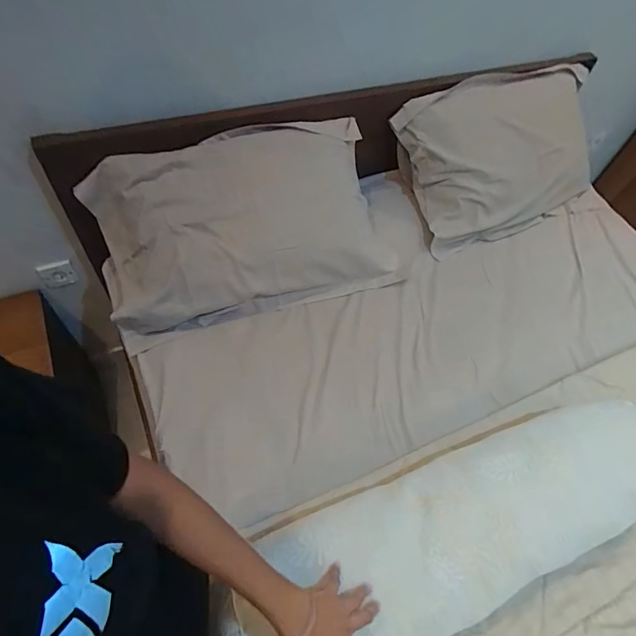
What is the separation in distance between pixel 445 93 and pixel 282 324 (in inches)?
29.48

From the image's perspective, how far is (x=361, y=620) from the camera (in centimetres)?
57.6

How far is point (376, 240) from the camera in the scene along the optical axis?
121.3 centimetres

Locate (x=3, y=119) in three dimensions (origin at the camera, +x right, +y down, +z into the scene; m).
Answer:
(-0.561, -0.355, 0.766)

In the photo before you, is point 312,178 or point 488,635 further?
point 312,178

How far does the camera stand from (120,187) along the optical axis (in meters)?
0.93

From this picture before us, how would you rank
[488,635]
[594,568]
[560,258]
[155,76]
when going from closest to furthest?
1. [155,76]
2. [488,635]
3. [594,568]
4. [560,258]

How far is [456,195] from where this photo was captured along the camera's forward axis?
1.21 metres

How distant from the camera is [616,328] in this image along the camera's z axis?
124.5 cm

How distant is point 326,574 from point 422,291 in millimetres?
741

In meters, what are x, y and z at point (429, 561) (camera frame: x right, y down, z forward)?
(0.175, 0.380, 0.669)

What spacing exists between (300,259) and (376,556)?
25.29 inches

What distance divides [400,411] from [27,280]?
1.04m

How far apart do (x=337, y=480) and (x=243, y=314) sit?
0.43 meters

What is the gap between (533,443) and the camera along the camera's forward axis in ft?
2.61

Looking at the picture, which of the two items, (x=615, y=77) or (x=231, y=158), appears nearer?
(x=231, y=158)

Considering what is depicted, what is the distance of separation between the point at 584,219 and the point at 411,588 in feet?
3.97

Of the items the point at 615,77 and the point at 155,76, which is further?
the point at 615,77

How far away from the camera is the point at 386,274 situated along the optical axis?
3.717ft

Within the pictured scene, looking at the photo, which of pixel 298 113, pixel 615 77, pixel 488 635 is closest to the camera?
pixel 488 635

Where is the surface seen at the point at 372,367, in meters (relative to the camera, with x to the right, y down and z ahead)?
(0.130, 0.117, 1.020)

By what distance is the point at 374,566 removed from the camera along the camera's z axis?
0.66 metres

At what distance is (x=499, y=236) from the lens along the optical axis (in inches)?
49.64
